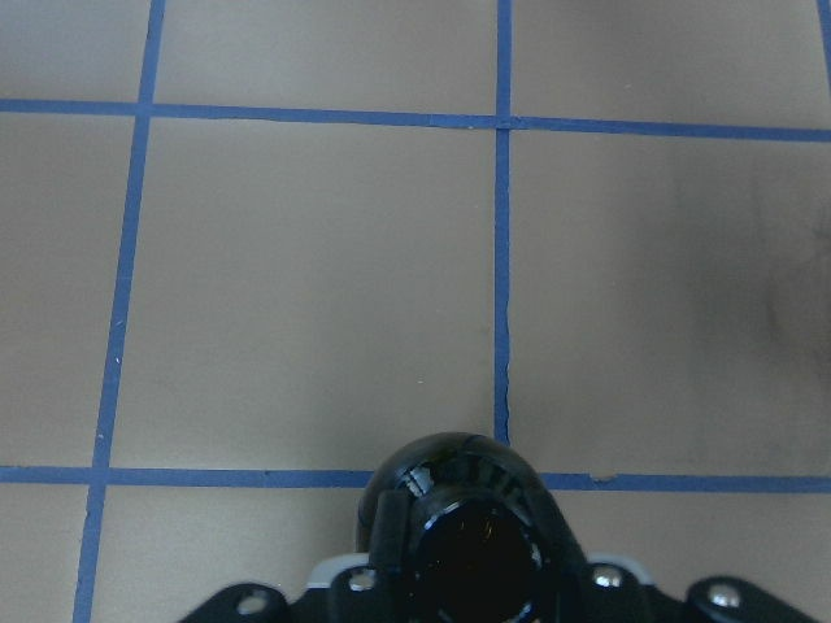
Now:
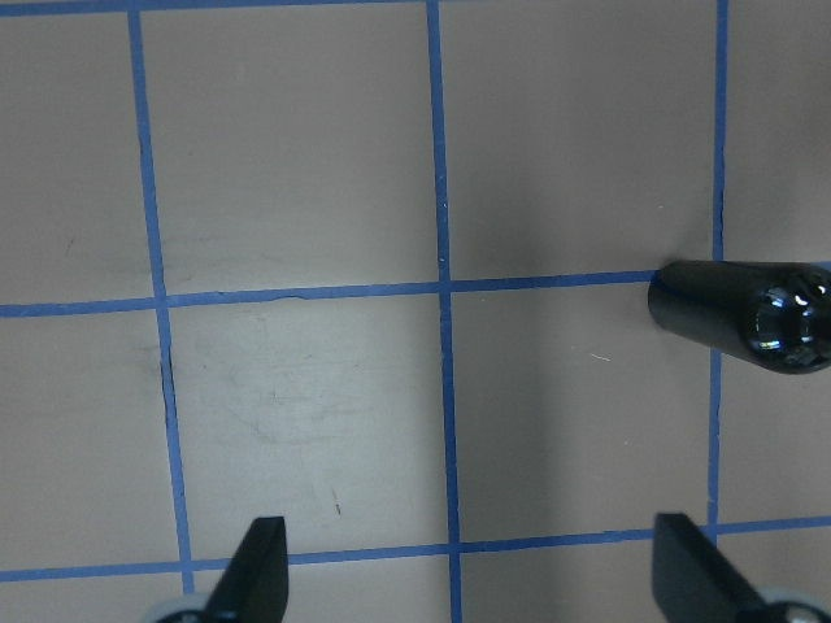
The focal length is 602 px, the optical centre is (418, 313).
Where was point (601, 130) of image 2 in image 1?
[343, 278]
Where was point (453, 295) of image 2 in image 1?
[109, 488]
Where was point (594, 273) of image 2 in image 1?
[321, 469]
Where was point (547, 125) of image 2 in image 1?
[271, 266]
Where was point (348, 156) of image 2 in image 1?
[2, 287]
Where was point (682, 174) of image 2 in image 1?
[451, 341]
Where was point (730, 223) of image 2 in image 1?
[519, 412]
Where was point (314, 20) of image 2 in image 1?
out of view
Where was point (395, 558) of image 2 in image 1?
out of view
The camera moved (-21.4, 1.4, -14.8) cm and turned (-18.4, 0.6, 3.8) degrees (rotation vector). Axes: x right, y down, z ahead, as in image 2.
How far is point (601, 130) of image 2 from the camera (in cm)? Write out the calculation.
Same point in image 1: (343, 278)
Lens distortion: small
With the camera's turn undone = (343, 278) rotated by (18.4, -0.6, -3.8) degrees = (322, 79)
Disparity in x = 322 − 601 = -279 px
Pixels from centre = 322 − 418 = -96 px
Depth = (focal length × move right − pixels from centre × move ahead) / disparity = (602 × (-21.4) − (-96) × (-14.8)) / (-279) = (-12882.8 − 1420.8) / (-279) = -14303.6 / (-279) = 51.3 cm
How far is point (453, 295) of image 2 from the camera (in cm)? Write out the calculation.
Same point in image 1: (109, 488)
Lens distortion: small
With the camera's turn undone = (109, 488) rotated by (18.4, -0.6, -3.8) degrees = (120, 310)
Disparity in x = 120 − 453 = -333 px
Pixels from centre = 120 − 418 = -298 px
Depth = (focal length × move right − pixels from centre × move ahead) / disparity = (602 × (-21.4) − (-298) × (-14.8)) / (-333) = (-12882.8 − 4410.4) / (-333) = -17293.2 / (-333) = 51.9 cm
